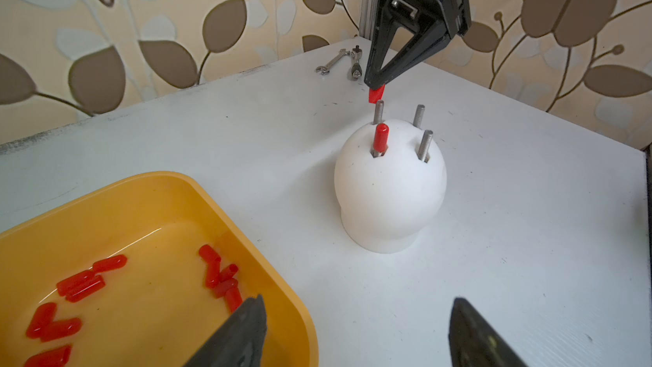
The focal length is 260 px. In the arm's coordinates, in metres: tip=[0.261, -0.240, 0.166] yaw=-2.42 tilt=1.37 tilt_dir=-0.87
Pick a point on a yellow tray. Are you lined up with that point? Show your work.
Yellow tray: pixel (153, 315)
Spot straight below the gripper: below the picture
Offset right in the picture ≈ -0.159 m
Offset up in the picture ≈ 0.055 m
Picture right, in the arm's axes = (cos(yaw), sin(yaw)) = (cos(-2.42), sin(-2.42)) = (-0.751, -0.661)
Picture up, in the arm's axes = (-sin(yaw), cos(yaw)) = (0.661, -0.751)
Move = offset right × picture right + offset up × picture up = -0.159 × (-0.751, -0.661) + 0.055 × (0.661, -0.751) = (0.156, 0.064) m
Goal = tip + move = (0.261, -0.240) + (0.156, 0.064) = (0.417, -0.176) m
Distance to move = √(0.156² + 0.064²) = 0.169 m
Lined up (within 0.02 m)? 0.169 ≥ 0.02, so no
